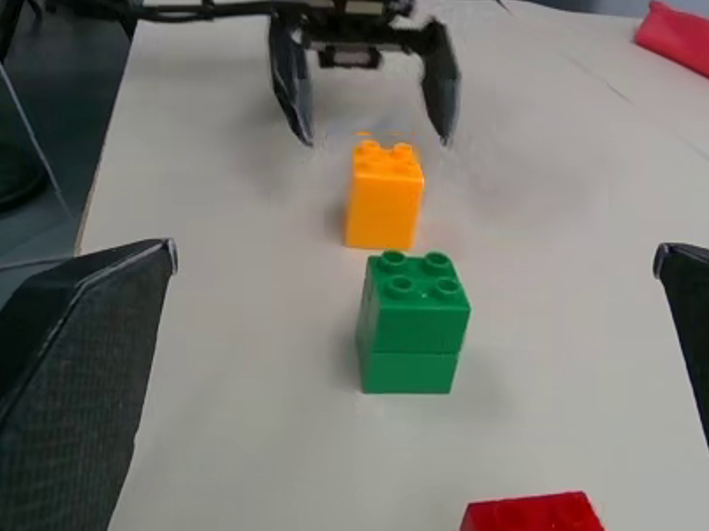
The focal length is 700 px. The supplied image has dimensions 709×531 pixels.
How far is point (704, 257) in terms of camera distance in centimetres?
8.9

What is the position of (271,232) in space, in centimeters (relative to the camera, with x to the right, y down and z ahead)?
(-3.6, -1.5, 30.7)

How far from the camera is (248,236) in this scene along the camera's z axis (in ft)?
0.991

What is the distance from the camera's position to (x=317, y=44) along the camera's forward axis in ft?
1.134

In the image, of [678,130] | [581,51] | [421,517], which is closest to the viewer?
[421,517]

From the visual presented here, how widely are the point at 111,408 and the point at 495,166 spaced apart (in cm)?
34.3

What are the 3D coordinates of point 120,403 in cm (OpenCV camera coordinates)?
(-2.7, 1.6, 8.1)

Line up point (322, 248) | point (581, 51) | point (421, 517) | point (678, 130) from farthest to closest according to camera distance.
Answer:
point (581, 51)
point (678, 130)
point (322, 248)
point (421, 517)

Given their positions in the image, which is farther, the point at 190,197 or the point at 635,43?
the point at 635,43

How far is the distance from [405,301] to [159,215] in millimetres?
139

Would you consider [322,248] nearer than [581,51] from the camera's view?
Yes

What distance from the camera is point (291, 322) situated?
0.258 m

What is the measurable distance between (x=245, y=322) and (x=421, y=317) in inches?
2.84

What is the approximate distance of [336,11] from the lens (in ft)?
1.102

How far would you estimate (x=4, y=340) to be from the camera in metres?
0.067

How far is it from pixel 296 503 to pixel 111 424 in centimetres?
12.7

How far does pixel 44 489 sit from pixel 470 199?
1.027ft

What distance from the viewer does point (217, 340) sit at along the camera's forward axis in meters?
0.246

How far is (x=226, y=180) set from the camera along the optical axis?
1.111 ft

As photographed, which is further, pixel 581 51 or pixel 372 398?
pixel 581 51

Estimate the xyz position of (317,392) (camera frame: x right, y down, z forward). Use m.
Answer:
(-0.012, 0.041, 0.232)

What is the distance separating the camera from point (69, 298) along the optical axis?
2.85 inches

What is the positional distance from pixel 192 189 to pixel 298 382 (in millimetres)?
133
